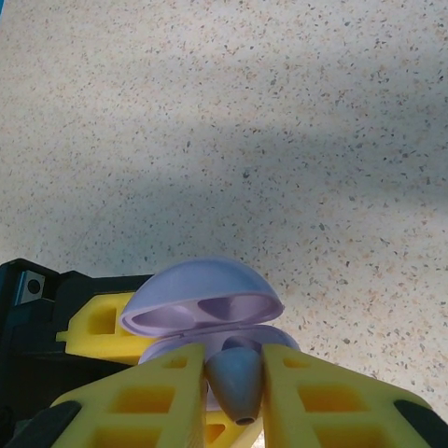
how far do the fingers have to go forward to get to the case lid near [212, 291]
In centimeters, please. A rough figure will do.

The case lid near [212, 291]: 1 centimeter.

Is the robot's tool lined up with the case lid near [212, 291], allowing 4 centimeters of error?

yes

